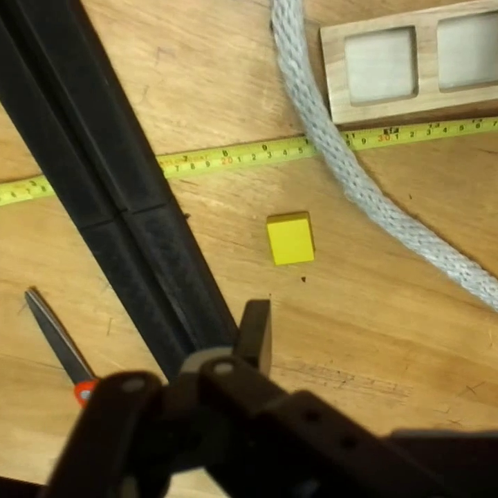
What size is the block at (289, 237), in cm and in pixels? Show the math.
Actual size ≈ 3.6 cm
Opposite edges: (286, 213), (294, 264)
Size in pixels = √((294 − 286)² + (264 − 213)²) = 52 px
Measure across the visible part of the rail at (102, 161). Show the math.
Actual size ≈ 6.6 cm
Opposite edges: (54, 191), (145, 136)
Size in pixels = √((145 − 54)² + (191 − 136)²) = 106 px
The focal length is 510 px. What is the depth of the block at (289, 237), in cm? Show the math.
Depth = focal length × actual size ÷ size in pixels = 510 × 3.6 ÷ 52 = 35.3 cm
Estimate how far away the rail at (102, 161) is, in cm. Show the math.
Depth = focal length × actual size ÷ size in pixels = 510 × 6.6 ÷ 106 = 31.8 cm
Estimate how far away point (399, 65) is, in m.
0.287
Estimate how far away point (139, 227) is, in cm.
32.6
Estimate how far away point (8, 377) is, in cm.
41.0
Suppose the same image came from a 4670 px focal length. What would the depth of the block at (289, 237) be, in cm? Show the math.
Depth = focal length × actual size ÷ size in pixels = 4670 × 3.6 ÷ 52 = 323.3 cm
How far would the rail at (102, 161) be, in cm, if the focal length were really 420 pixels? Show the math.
Depth = focal length × actual size ÷ size in pixels = 420 × 6.6 ÷ 106 = 26.2 cm
